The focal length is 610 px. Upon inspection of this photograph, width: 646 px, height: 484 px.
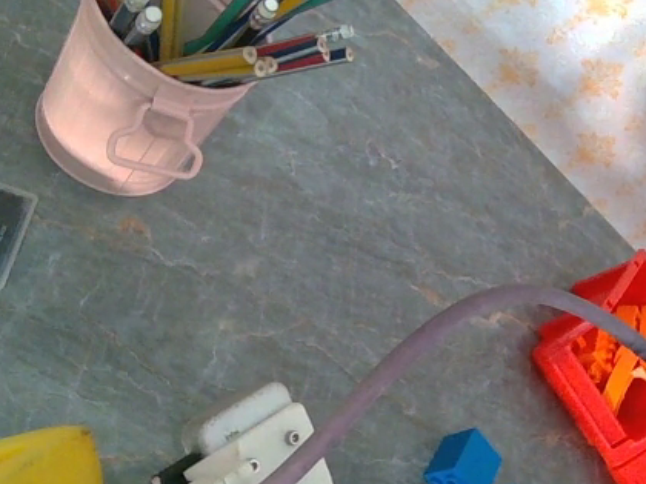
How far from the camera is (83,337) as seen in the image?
0.332 meters

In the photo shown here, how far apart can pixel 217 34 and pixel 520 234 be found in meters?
0.412

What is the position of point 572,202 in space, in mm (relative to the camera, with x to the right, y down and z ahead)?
(301, -48, 702)

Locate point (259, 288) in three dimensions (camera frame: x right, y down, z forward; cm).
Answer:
(-4.1, 3.0, 40.5)

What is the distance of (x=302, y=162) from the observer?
47.5 centimetres

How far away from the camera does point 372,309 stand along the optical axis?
0.452 metres

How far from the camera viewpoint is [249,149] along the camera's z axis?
451 millimetres

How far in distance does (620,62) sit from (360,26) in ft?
0.961

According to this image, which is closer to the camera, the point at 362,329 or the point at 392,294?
the point at 362,329

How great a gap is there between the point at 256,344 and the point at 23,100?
199 mm

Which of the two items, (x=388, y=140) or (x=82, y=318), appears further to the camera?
(x=388, y=140)

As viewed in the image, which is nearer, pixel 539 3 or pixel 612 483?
pixel 612 483

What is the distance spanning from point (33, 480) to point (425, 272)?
0.434m

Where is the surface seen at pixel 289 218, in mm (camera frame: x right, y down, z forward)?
(-23, -17, 445)

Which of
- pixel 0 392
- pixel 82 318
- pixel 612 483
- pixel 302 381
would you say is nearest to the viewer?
pixel 0 392

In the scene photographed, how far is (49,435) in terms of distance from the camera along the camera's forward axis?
0.306ft

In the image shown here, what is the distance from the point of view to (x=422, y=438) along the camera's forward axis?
1.402 ft

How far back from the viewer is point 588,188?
2.415ft

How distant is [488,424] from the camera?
0.469 meters

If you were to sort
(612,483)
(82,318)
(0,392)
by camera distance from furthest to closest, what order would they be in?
1. (612,483)
2. (82,318)
3. (0,392)

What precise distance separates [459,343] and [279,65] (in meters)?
0.306

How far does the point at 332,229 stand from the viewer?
46.4 centimetres

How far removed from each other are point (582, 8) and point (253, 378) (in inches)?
20.41
